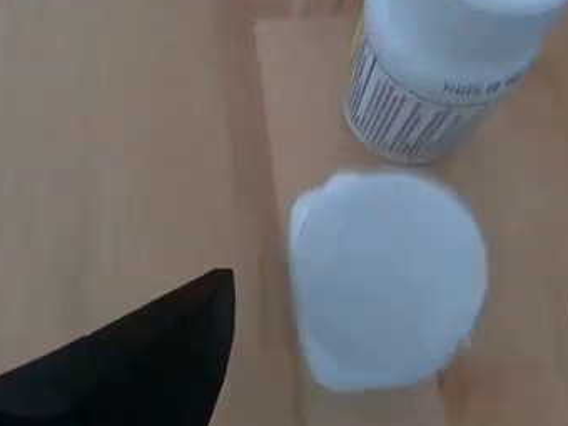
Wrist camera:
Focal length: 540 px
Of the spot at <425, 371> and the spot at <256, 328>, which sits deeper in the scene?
The spot at <256, 328>
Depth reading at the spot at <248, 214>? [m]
0.195m
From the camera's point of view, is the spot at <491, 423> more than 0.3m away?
No
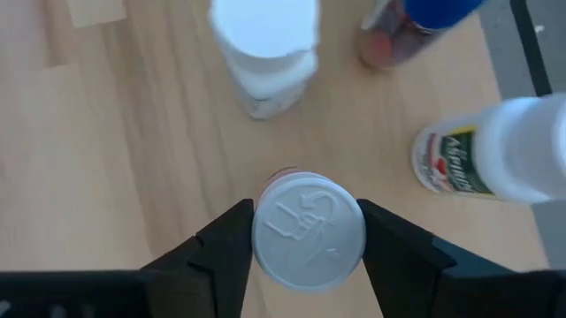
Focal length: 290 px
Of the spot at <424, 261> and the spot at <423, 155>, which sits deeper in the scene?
The spot at <423, 155>
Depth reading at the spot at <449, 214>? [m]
0.197m
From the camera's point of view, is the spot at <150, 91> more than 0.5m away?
No
